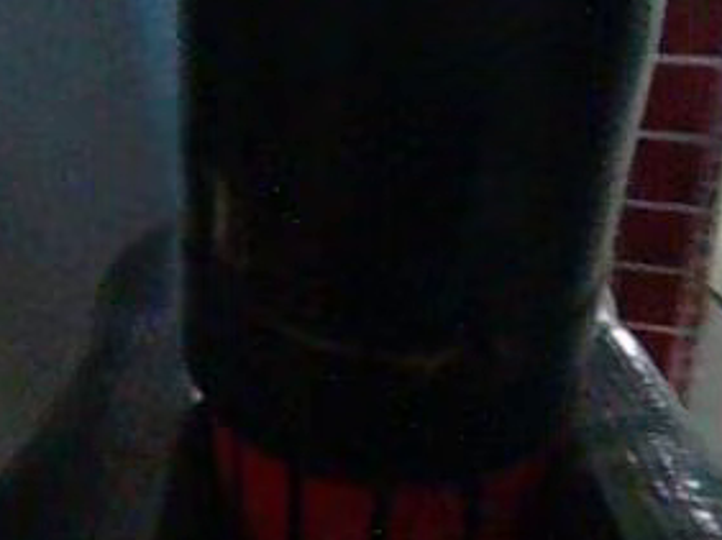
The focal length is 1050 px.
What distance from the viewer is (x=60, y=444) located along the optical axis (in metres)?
0.062

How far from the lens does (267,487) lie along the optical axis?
0.209 feet

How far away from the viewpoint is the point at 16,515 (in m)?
0.059

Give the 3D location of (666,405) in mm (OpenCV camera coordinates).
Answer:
(19, 9, 68)

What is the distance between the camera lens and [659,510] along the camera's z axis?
62 millimetres

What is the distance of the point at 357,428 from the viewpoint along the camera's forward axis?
0.195ft

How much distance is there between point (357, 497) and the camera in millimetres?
62

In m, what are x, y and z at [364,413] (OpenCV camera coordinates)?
(0.000, 0.008, 0.059)

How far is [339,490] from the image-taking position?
6.2 centimetres

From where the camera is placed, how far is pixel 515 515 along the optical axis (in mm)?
65

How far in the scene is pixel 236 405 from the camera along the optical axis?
0.203 ft
